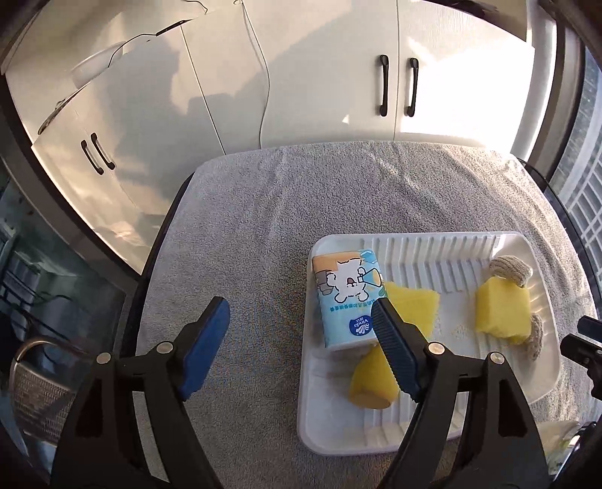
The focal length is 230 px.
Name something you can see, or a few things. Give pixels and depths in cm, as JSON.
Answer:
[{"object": "tissue pack", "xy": [348, 297], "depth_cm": 16.0}]

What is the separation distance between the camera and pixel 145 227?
27.83 inches

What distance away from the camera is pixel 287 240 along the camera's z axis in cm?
26.8

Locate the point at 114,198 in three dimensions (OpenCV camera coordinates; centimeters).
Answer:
(-60.7, -14.3, 57.6)

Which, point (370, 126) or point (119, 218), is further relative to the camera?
point (119, 218)

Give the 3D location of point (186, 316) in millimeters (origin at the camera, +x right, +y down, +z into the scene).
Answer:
(-122, 82, 223)

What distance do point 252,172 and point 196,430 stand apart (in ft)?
1.173

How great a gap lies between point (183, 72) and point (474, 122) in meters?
0.638

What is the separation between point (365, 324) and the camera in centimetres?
14.8

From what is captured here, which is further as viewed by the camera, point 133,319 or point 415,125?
point 415,125

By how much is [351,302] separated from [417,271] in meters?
0.105

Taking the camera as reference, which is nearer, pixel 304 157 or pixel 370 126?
pixel 304 157

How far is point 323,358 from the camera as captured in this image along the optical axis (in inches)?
6.78

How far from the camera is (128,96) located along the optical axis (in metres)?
0.330

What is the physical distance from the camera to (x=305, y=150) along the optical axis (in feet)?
1.227

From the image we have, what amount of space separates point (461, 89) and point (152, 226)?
973 mm

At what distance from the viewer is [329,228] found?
26.9 cm

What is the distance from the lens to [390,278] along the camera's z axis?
8.64 inches
